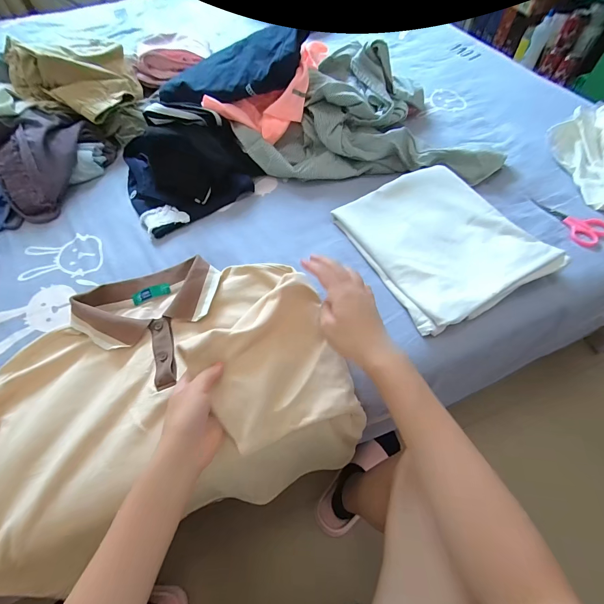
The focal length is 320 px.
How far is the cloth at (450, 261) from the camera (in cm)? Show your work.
Edges: (418, 332), (563, 250)
True size ≈ 24.5 cm
Apparent size = √((563 − 418)² + (332 − 250)²) = 167 px
Distance = focal length × true size ÷ apparent size = 320 × 24.5 ÷ 167 = 46.9 cm
